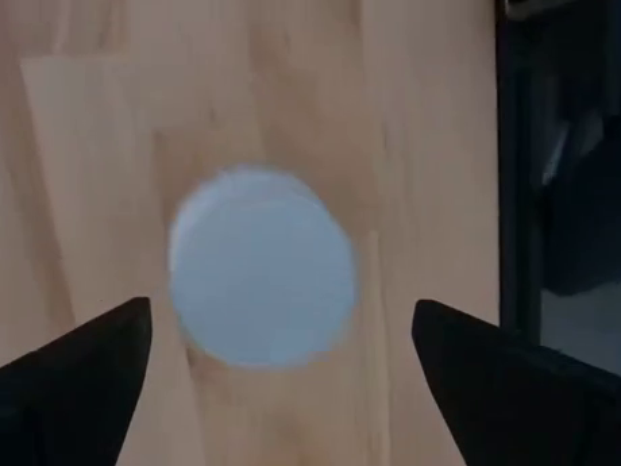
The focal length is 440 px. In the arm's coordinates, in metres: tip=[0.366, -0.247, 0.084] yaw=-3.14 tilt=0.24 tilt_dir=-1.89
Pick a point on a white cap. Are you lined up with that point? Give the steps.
White cap: pixel (258, 255)
Spot straight below the gripper: (291, 323)
Gap right in the picture ≈ -0.010 m
Gap up in the picture ≈ 0.019 m
Picture right, in the arm's axes = (cos(yaw), sin(yaw)) = (cos(-3.14), sin(-3.14)) = (-1.000, -0.002)
Picture up, in the arm's axes = (-sin(yaw), cos(yaw)) = (0.002, -1.000)
Move = gap right × picture right + gap up × picture up = -0.010 × (-1.000, -0.002) + 0.019 × (0.002, -1.000) = (0.010, -0.019) m
Goal = tip + move = (0.366, -0.247) + (0.010, -0.019) = (0.376, -0.266) m
Distance to move = √(0.010² + (-0.019)²) = 0.021 m
Lined up (within 0.02 m)? 0.021 ≥ 0.02, so no
